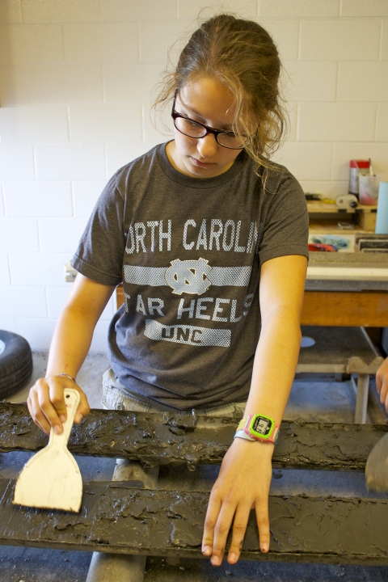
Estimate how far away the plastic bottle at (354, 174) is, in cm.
269.7
